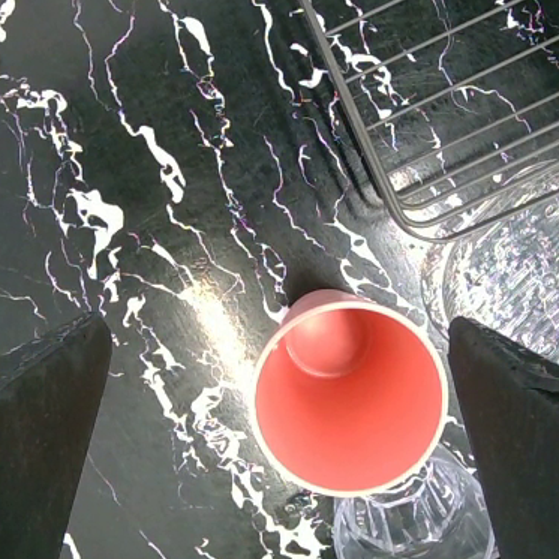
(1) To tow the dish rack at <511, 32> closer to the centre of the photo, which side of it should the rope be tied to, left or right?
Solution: left
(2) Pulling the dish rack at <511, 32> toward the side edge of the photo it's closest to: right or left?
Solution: right
